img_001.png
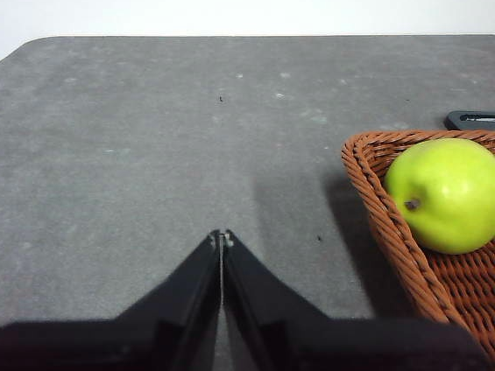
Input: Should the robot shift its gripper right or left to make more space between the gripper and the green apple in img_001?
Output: Left.
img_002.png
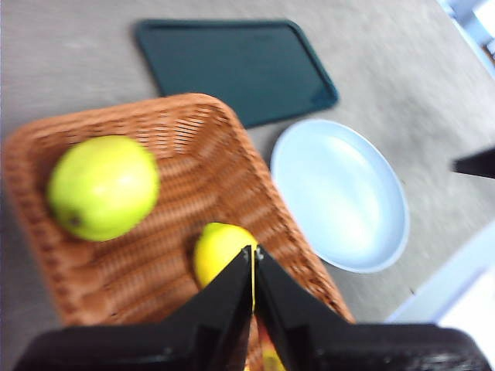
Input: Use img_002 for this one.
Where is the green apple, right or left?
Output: Left.
